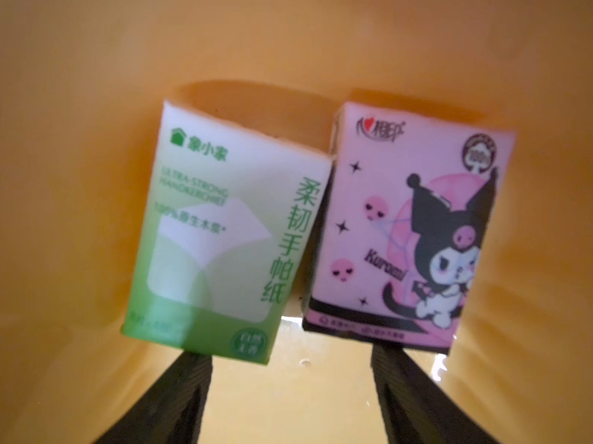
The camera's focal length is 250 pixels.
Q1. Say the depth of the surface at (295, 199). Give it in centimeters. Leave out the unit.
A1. 7.4

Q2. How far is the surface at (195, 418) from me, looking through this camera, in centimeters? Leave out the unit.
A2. 8.4

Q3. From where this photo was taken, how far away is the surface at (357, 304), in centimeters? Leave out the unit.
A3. 8.2

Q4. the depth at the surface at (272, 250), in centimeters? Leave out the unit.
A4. 7.7

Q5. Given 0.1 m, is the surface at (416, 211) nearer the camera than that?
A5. yep

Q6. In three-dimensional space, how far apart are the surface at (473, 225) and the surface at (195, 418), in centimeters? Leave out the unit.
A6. 10.9

